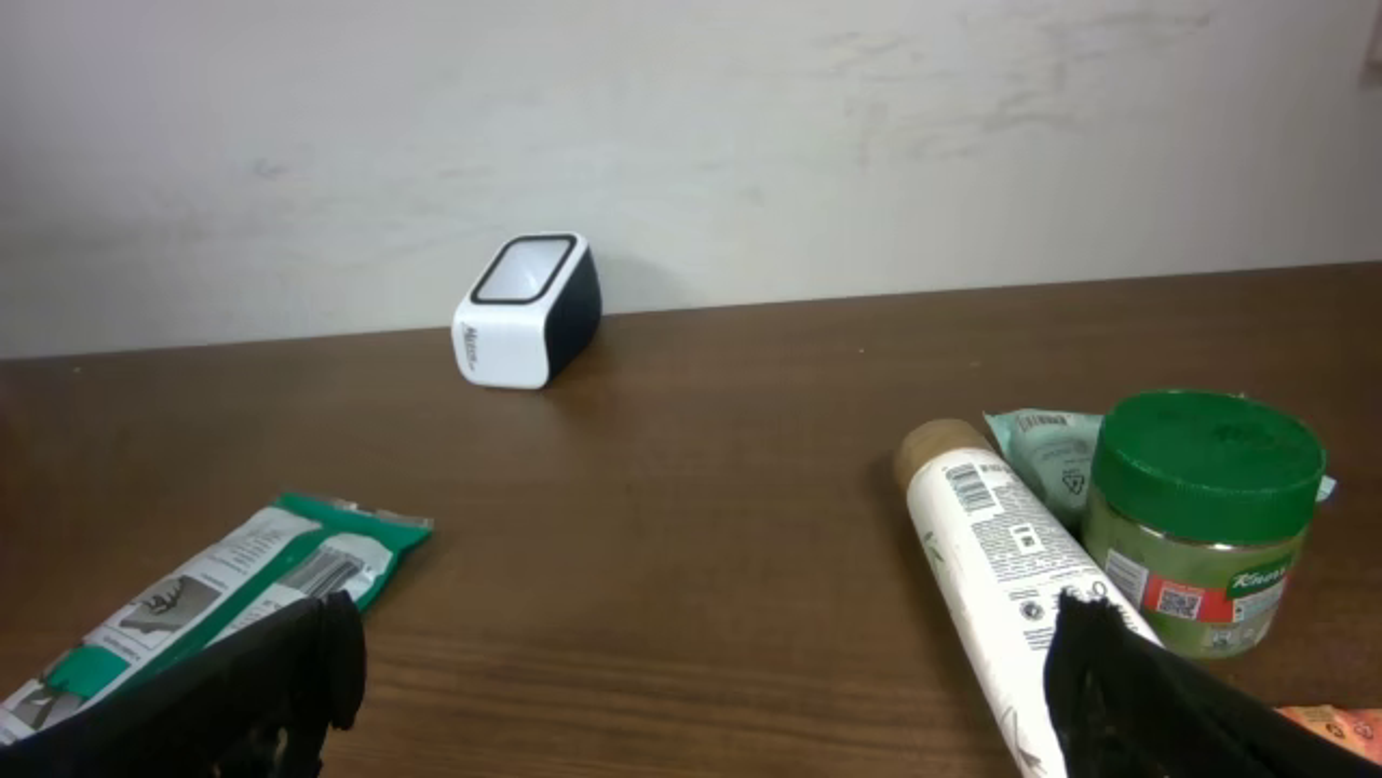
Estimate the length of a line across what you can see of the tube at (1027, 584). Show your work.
True size ≈ 5.4 cm
Opposite edges: (952, 619), (1088, 557)
Size in the image = √((1088 - 952)² + (619 - 557)²) = 149 px
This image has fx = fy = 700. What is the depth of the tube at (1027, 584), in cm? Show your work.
Depth = focal length · true size / size in the image = 700 · 5.4 / 149 = 25.4 cm
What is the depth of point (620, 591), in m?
0.35
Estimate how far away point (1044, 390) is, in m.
0.45
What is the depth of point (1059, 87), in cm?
51.6
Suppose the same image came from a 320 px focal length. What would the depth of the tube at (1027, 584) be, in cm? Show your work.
Depth = focal length · true size / size in the image = 320 · 5.4 / 149 = 11.6 cm
